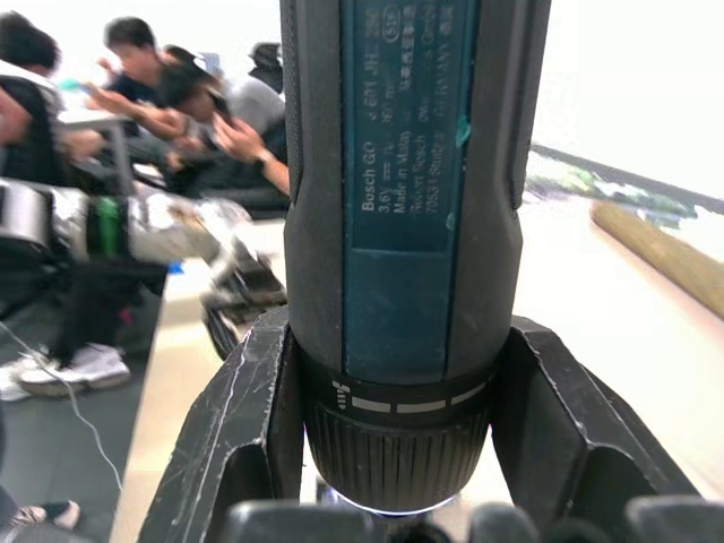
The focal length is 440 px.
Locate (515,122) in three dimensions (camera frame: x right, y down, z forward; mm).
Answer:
(20, -19, 59)

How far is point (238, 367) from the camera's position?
0.219 ft

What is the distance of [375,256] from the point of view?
60 millimetres

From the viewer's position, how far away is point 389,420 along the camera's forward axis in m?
0.070

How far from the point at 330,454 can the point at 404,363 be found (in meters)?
0.028

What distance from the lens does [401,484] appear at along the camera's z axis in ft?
0.260

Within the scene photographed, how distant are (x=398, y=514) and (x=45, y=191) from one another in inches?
15.84

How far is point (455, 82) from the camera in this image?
0.178 feet

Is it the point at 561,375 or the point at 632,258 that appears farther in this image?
the point at 632,258

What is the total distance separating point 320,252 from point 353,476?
0.044 meters

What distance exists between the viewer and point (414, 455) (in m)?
0.075

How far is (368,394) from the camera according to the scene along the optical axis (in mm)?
68

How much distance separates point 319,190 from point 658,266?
63.2cm

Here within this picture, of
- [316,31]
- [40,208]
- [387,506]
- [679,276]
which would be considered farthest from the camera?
[679,276]

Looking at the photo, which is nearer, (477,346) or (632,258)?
(477,346)

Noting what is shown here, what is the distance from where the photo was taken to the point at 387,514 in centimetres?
8.4

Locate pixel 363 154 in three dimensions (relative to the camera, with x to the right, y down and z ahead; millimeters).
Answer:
(0, -15, 57)
